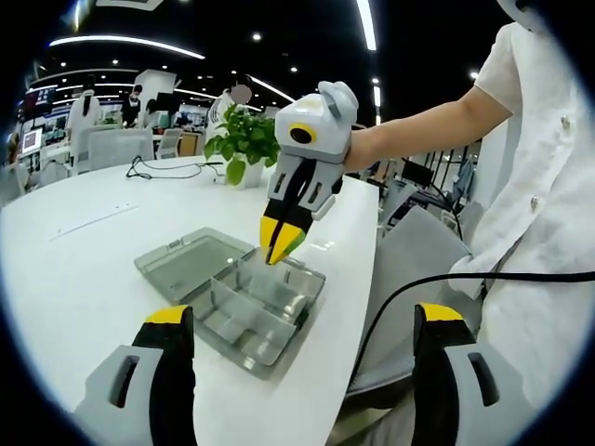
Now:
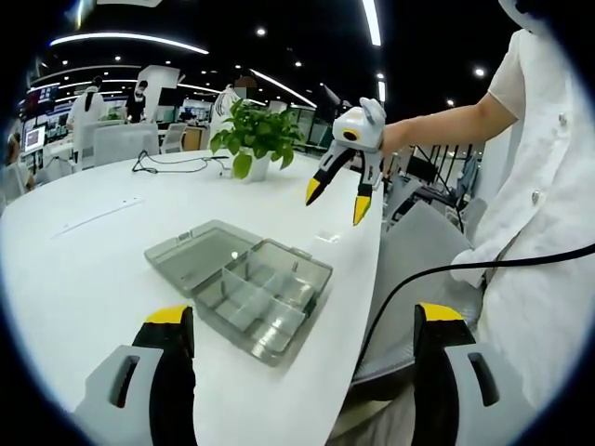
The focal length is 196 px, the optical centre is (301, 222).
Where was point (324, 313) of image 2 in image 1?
[318, 324]
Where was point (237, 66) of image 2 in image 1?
[233, 71]
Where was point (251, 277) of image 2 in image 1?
[242, 287]
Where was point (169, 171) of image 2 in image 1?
[163, 177]
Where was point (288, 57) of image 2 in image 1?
[284, 62]
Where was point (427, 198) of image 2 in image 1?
[422, 202]
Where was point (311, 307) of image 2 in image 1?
[304, 317]
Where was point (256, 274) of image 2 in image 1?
[246, 284]
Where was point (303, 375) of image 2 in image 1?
[295, 388]
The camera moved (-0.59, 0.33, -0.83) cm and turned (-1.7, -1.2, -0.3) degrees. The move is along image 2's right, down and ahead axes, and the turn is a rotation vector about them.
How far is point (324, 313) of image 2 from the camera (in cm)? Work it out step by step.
Same point in image 1: (318, 324)
Lens distortion: too large to triangulate
Depth ~ 25.1 cm
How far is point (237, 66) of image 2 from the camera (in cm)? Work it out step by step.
Same point in image 1: (233, 71)
Lens distortion: too large to triangulate
Depth ~ 364.2 cm
